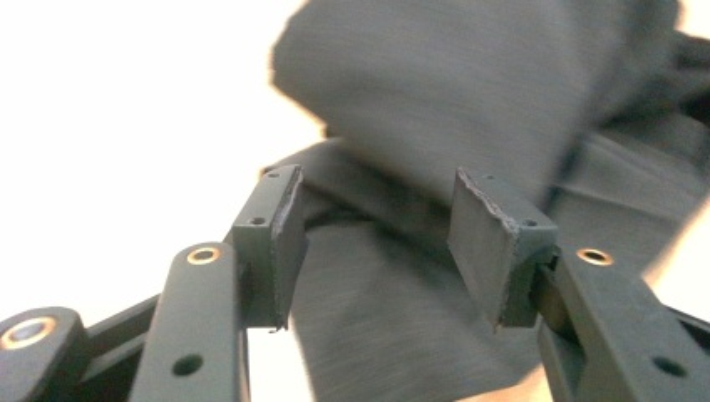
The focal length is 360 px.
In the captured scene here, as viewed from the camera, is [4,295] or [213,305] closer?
[213,305]

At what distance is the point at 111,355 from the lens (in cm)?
6.4

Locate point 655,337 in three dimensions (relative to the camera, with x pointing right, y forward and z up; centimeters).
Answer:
(4.4, 5.2, -2.0)

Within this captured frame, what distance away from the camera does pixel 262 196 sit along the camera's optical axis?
0.095m

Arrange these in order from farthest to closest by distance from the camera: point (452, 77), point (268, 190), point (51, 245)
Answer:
point (51, 245), point (452, 77), point (268, 190)

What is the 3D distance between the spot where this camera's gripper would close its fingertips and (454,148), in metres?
0.074

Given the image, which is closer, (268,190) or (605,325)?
(605,325)

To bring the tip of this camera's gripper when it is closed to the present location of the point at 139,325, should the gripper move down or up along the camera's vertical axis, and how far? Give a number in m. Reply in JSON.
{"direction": "down", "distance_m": 0.022}

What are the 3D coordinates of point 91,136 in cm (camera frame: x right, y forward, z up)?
(-20.2, 27.6, 5.0)

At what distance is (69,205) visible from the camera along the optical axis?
237 mm

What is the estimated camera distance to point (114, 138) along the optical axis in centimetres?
27.4

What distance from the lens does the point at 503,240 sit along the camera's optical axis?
7.7 cm

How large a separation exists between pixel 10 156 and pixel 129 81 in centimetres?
10.5

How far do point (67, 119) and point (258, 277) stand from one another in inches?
11.89

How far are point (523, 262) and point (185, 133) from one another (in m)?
0.267

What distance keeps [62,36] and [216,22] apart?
0.503 feet

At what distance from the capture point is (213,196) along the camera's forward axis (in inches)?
9.36

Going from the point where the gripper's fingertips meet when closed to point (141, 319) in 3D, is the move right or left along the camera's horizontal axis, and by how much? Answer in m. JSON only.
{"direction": "left", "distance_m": 0.051}

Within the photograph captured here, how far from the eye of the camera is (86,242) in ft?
0.725

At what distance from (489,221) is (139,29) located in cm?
42.2

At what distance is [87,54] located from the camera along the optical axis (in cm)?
34.4

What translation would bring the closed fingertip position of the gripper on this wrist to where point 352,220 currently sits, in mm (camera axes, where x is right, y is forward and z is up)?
(-11, 90, -9)

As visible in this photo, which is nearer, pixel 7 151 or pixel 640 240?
pixel 640 240

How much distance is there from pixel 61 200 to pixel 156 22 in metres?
0.232

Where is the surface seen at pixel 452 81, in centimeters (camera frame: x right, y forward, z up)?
(4.4, 16.5, 5.5)

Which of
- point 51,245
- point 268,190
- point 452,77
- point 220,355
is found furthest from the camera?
point 51,245

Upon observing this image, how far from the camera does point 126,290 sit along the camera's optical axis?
0.667 feet
